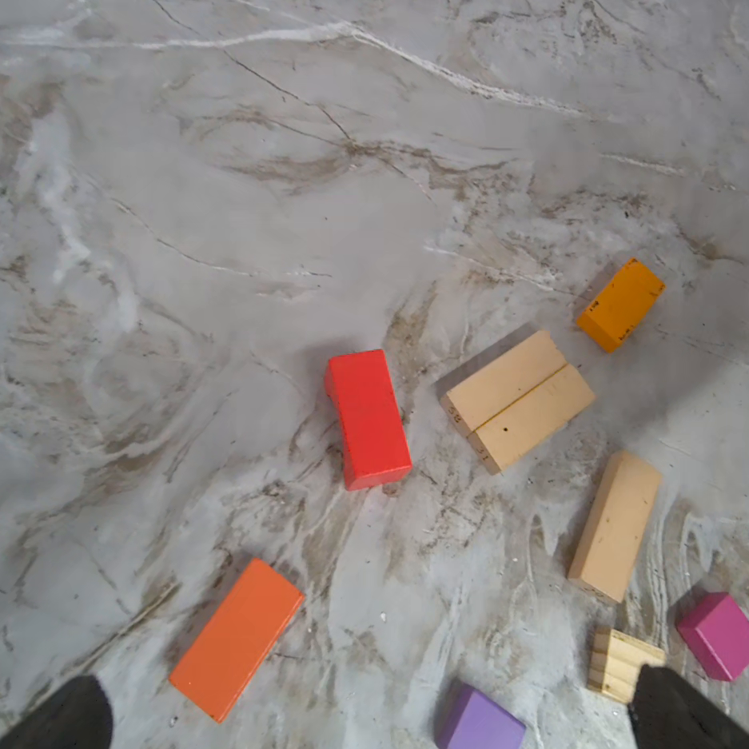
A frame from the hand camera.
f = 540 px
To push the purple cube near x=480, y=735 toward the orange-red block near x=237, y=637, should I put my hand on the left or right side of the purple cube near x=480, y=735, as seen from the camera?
right
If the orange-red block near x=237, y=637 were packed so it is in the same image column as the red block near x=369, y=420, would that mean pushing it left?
no
